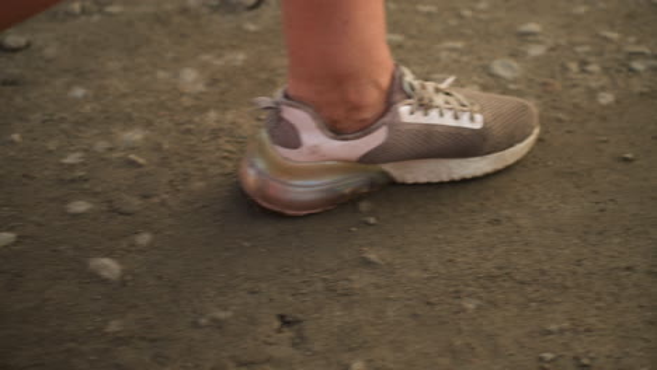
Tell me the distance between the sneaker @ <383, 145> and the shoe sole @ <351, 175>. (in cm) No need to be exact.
4 centimetres.
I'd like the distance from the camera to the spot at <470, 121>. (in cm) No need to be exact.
93 centimetres.
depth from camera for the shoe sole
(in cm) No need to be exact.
92 centimetres.
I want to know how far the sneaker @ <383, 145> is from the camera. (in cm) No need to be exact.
91 centimetres.
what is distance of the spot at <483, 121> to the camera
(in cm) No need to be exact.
94 centimetres.
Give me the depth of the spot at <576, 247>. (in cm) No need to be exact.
87 centimetres.
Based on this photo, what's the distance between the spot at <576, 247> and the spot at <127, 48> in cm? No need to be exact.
61 centimetres.
